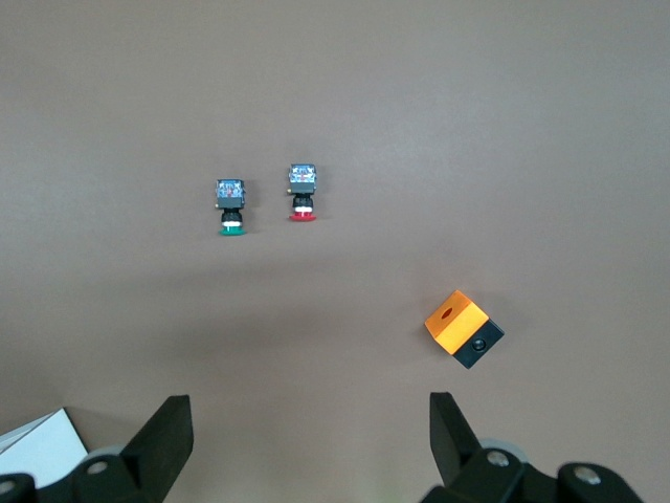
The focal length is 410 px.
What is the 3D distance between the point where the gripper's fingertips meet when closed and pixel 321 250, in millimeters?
448

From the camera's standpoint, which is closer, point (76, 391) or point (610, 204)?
point (610, 204)

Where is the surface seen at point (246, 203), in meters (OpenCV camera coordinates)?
(-0.134, -0.073, 0.599)

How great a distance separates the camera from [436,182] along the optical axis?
59.0 cm

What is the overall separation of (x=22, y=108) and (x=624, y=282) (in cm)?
92.8

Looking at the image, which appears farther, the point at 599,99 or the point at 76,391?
the point at 76,391

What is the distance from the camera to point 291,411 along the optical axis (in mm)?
646

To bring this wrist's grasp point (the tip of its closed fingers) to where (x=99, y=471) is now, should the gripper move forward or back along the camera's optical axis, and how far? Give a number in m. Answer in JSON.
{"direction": "back", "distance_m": 0.061}

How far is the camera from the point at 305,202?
22.52 inches

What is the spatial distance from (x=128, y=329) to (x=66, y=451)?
0.21 m

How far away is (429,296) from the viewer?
24.19 inches

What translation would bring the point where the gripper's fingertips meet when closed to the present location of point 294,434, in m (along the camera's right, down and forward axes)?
(-0.058, 0.233, 0.489)

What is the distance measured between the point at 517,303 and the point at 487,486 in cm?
57.2

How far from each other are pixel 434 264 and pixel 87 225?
52.7cm

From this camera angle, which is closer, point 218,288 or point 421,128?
point 421,128

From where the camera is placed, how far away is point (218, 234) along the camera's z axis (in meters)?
0.61

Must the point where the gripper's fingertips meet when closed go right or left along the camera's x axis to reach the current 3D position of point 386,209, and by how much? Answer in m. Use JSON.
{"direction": "right", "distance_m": 0.083}

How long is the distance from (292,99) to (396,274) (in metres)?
0.29

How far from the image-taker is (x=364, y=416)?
0.65 metres

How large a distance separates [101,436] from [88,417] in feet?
0.12

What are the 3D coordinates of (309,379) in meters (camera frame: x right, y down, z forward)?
(-0.044, 0.199, 0.638)

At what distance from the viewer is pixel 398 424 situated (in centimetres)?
64.7

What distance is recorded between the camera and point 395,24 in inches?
21.99

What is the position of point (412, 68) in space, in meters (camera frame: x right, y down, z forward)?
(0.106, -0.259, 0.567)

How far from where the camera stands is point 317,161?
0.59 meters
